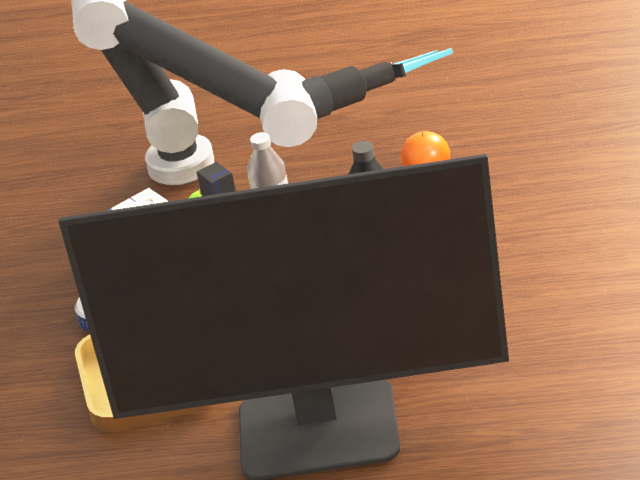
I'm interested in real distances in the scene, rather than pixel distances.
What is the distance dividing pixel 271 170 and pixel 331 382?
1.551 feet

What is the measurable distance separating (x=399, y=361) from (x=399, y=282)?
5.31 inches

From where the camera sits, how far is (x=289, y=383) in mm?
2490

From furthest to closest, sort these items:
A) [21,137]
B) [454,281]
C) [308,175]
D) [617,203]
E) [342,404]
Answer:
[21,137] → [308,175] → [617,203] → [342,404] → [454,281]

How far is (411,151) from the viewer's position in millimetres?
2964

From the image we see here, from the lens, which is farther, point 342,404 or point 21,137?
point 21,137

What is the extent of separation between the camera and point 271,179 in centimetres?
284.9

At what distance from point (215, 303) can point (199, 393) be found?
157mm

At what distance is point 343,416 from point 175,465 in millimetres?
243

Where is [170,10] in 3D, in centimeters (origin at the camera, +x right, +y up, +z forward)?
(-29.5, 45.2, 359.7)

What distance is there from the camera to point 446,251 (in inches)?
93.46

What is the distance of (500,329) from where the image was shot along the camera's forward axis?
245.6 cm

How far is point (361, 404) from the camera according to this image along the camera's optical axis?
2.565 metres

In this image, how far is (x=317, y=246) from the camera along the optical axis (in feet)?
7.734

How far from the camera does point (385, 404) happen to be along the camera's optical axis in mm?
2558

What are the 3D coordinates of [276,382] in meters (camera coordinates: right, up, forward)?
(-0.059, -0.194, 2.488)

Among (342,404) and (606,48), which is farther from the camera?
(606,48)
